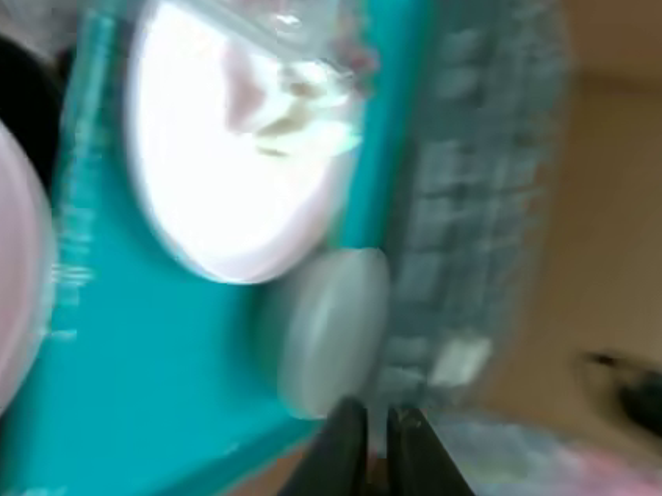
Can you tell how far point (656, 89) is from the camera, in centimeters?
Approximately 94.0 cm.
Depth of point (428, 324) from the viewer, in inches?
Approximately 18.9 in.
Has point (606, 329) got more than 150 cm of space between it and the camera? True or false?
False.
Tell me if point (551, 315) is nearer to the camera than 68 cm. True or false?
False.
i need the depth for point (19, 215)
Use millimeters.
Approximately 148 mm.
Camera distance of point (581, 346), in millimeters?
Approximately 1009 mm.
